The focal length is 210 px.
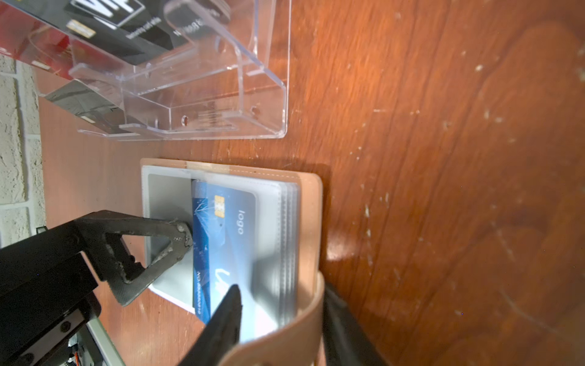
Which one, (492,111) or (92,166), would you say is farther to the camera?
(92,166)

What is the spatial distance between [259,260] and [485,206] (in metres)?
0.087

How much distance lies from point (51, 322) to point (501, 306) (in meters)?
0.221

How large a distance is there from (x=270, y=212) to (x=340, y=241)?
0.110ft

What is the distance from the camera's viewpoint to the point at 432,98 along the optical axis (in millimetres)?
70

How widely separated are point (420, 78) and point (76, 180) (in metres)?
0.420

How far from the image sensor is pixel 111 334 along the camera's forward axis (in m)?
0.270

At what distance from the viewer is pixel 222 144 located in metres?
0.128

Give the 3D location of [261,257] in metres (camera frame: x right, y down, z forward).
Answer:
(-0.009, 0.035, 0.098)

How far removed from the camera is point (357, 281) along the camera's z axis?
8.8 cm

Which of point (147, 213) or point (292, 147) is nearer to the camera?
point (292, 147)

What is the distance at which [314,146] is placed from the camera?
94 millimetres

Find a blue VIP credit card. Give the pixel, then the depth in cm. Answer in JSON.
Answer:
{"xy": [221, 241], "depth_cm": 11.2}

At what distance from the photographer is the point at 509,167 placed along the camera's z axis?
0.201 feet

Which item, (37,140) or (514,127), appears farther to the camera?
(37,140)

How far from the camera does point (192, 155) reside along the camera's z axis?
0.145 m

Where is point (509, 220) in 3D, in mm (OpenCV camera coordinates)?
(69, 12, 62)

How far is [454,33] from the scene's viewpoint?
2.58 inches

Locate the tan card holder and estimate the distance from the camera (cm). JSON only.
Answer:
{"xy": [310, 195], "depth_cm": 9.3}
